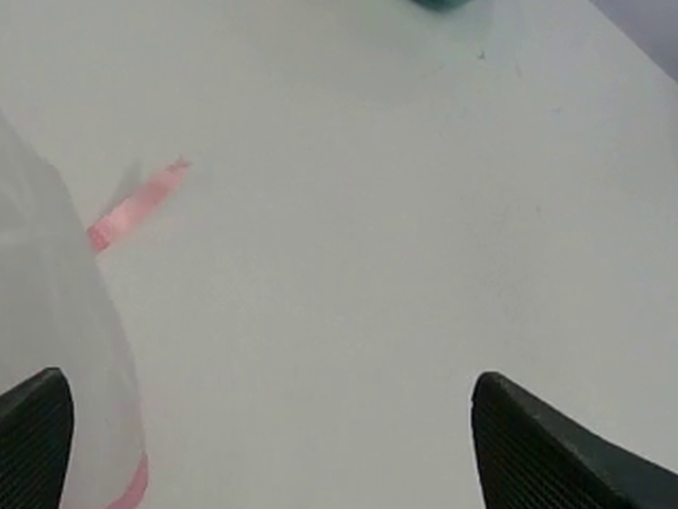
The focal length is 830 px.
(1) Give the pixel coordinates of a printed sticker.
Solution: No printed sticker in view, so I can't say.
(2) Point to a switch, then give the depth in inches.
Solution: I can't spot any switch.
